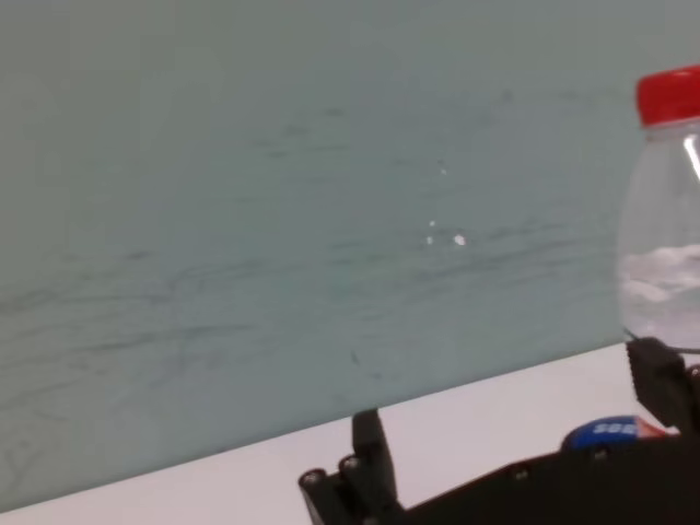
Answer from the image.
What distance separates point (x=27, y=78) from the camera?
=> 42.5 centimeters
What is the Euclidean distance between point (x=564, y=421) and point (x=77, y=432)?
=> 34.7 centimeters
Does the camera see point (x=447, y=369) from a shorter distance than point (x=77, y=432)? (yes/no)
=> No
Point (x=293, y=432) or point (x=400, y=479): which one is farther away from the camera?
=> Point (x=293, y=432)
